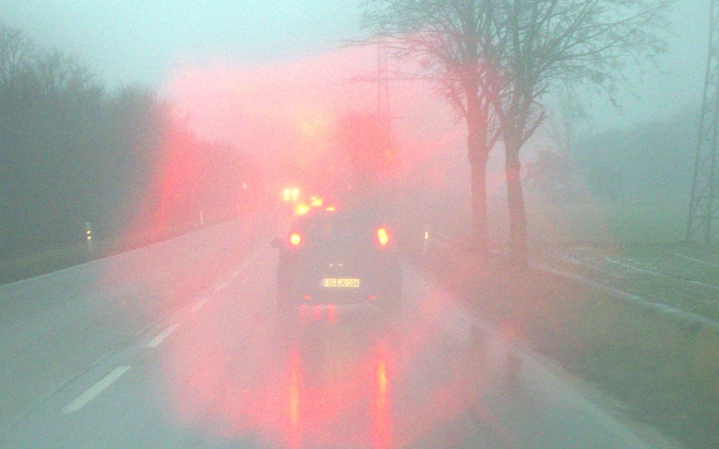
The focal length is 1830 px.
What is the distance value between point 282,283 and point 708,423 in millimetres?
10819

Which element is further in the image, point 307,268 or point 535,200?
point 535,200

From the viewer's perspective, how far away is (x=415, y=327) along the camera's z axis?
23.0 metres

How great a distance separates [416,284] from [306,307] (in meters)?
1.42

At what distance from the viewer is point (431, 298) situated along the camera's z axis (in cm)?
2288

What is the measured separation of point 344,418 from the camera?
905 inches

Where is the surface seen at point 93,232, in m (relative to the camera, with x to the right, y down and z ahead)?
(-7.44, 0.23, 51.13)

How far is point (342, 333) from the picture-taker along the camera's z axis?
22987 mm

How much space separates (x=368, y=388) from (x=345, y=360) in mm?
452

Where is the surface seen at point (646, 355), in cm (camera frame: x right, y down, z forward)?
(269, 122, 1722)

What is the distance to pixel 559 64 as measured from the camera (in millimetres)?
43665

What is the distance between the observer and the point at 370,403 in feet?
75.3

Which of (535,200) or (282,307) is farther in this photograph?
(535,200)

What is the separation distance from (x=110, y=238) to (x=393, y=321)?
2907cm

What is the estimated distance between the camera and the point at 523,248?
43.6 m

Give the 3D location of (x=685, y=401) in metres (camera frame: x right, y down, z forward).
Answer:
(2.52, 1.36, 14.20)

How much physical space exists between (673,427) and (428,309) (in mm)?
9876

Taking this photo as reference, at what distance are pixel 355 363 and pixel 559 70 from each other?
2224 cm

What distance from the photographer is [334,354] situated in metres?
22.9

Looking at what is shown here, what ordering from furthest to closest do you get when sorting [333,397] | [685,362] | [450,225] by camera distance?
[450,225] > [333,397] > [685,362]

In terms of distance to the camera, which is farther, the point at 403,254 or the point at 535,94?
the point at 535,94

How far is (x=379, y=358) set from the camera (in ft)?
75.4

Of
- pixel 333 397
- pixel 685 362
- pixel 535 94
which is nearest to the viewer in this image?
pixel 685 362
